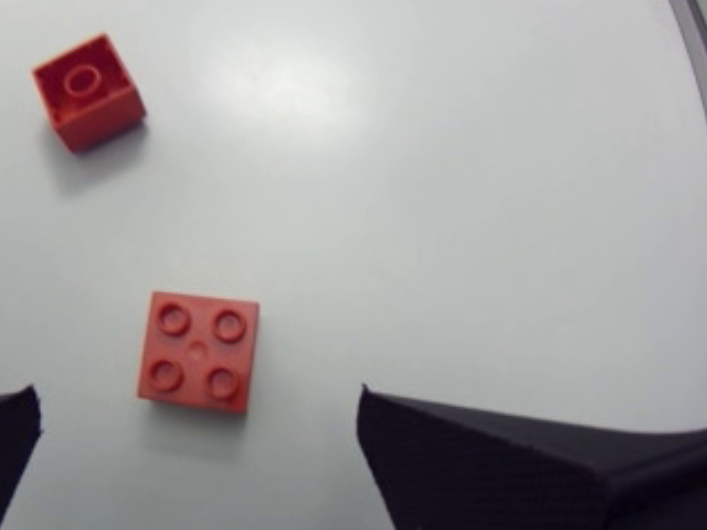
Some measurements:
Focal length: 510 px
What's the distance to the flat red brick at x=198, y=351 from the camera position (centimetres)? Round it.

14

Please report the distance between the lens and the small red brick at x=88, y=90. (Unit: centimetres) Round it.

15

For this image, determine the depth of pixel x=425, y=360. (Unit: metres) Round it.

0.17

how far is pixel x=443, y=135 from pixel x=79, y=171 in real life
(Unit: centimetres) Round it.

14

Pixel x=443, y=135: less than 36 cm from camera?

yes

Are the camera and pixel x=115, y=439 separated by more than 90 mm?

yes

